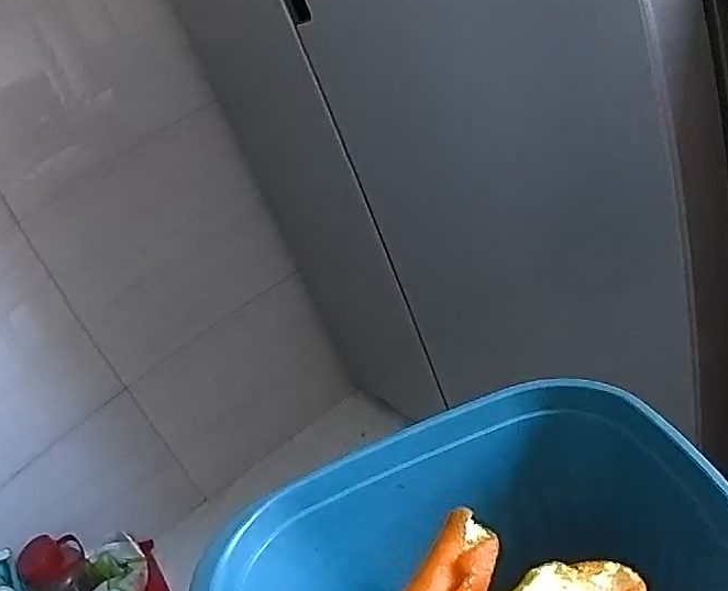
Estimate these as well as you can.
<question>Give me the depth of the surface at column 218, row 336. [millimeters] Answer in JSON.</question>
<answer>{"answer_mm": 1321}</answer>
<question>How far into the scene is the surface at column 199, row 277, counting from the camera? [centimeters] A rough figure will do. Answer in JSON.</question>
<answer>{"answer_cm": 127}</answer>
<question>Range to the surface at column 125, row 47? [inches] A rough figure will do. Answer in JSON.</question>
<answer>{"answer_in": 43}</answer>
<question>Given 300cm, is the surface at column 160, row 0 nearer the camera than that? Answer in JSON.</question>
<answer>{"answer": true}</answer>
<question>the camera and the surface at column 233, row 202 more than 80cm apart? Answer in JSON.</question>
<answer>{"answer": true}</answer>
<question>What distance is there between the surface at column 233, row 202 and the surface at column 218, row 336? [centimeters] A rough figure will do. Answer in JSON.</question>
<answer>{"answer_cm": 27}</answer>
